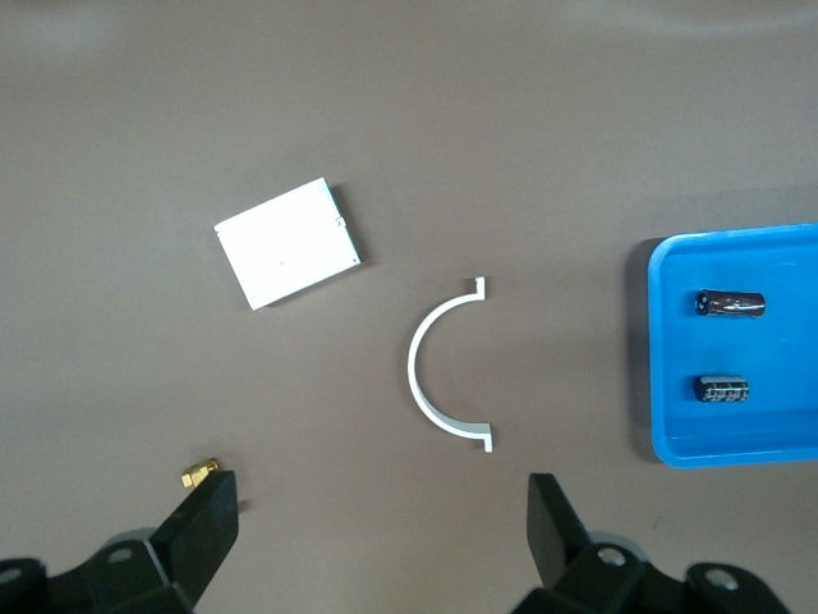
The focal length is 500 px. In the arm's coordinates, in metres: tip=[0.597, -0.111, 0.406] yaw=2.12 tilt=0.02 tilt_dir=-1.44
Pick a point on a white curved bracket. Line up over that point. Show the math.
White curved bracket: at (464, 429)
Going straight down, the gripper lands at: (410, 337)
Offset right in the picture ≈ 0.060 m
Offset up in the picture ≈ -0.105 m
Picture right, in the arm's axes = (cos(yaw), sin(yaw)) = (cos(2.12), sin(2.12)) = (-0.522, 0.853)
Picture up, in the arm's axes = (-sin(yaw), cos(yaw)) = (-0.853, -0.522)
Move = offset right × picture right + offset up × picture up = 0.060 × (-0.522, 0.853) + (-0.105) × (-0.853, -0.522) = (0.058, 0.106) m
Goal = tip + move = (0.597, -0.111) + (0.058, 0.106) = (0.655, -0.005) m
Length of the move = √(0.058² + 0.106²) = 0.121 m
Lined up already (within 0.02 m)? 0.121 ≥ 0.02, so no
